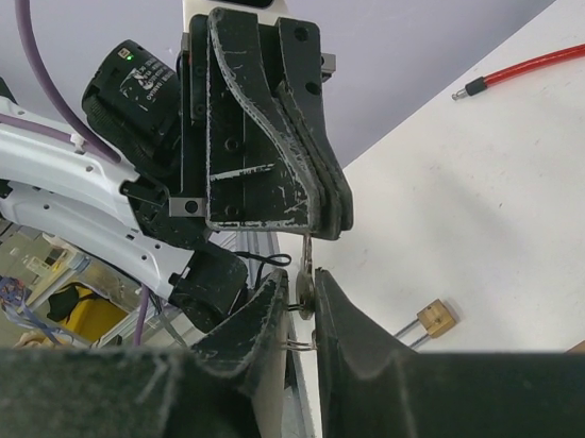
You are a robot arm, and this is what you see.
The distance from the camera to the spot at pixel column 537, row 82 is 50.8cm.
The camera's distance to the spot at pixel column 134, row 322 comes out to 85.5cm.
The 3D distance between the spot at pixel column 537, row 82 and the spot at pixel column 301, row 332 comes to 42.7cm.
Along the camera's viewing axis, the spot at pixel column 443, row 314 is 36.5cm out.
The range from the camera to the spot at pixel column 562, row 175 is 39.0cm.
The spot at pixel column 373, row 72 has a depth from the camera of 70.3cm.
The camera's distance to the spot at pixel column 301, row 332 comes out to 49.2cm.
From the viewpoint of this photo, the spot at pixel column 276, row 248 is 66.8cm away.
